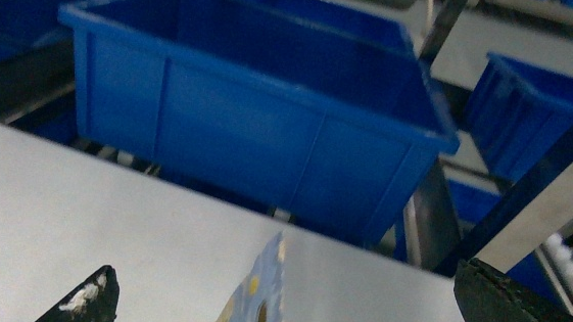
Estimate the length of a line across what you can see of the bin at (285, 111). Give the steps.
Physical size ≈ 43.3 cm
Edge pixels: (73, 28), (428, 167)
Size in pixels = sqrt((428 - 73)^2 + (167 - 28)^2) = 381 px
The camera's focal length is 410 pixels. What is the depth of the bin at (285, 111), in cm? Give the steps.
Depth = focal length * physical size / size in pixels = 410 * 43.3 / 381 = 46.6 cm
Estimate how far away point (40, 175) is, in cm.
44.0
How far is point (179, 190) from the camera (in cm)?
45.7
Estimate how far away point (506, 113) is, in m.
0.80
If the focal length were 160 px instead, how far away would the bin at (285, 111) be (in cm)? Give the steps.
Depth = focal length * physical size / size in pixels = 160 * 43.3 / 381 = 18.2 cm
